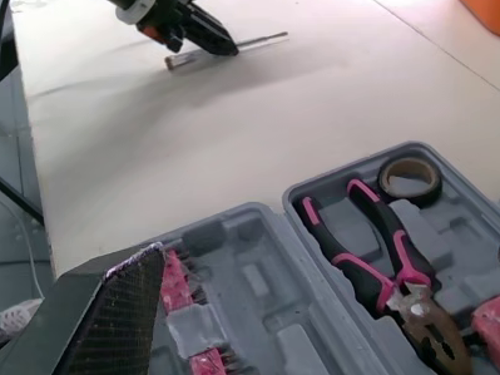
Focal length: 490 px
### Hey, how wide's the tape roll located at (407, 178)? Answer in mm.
42 millimeters.

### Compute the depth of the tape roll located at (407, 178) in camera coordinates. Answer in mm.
349 millimeters.

